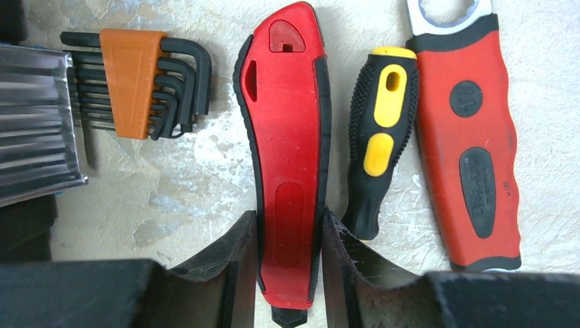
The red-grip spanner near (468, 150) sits 5 in from the camera.
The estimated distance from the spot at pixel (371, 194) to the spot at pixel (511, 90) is 3 in.
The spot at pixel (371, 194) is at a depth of 5 in.
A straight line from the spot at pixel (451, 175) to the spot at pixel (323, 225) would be 2 in long.
